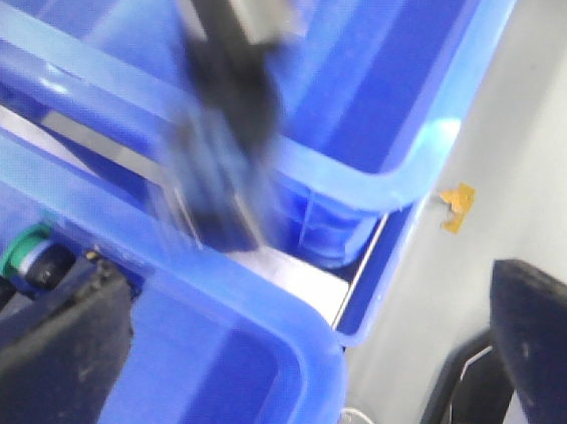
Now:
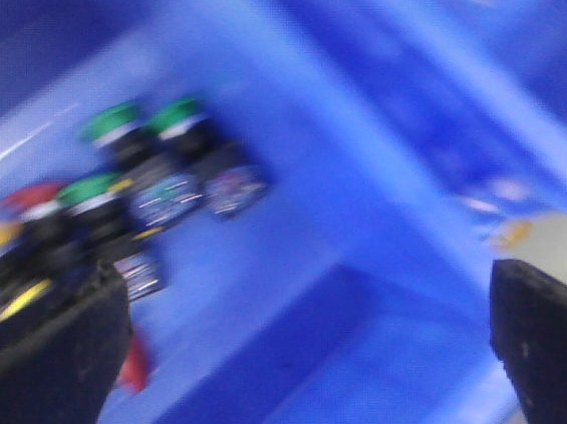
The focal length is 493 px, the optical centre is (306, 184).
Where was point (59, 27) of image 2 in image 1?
out of view
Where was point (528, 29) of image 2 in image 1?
[337, 41]
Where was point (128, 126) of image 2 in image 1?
out of view
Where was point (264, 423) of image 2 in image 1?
out of view
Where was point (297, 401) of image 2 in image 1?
out of view
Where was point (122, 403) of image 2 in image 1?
out of view
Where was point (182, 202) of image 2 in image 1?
hidden
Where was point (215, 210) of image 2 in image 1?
hidden
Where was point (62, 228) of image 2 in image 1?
out of view
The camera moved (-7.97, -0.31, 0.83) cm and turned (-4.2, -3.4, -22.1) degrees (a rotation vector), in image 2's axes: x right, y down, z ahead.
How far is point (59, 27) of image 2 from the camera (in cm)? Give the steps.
In image 1: out of view, so can't triangulate
Depth ≈ 33.4 cm
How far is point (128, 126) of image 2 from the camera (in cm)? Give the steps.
In image 1: out of view, so can't triangulate
Depth ≈ 29.6 cm
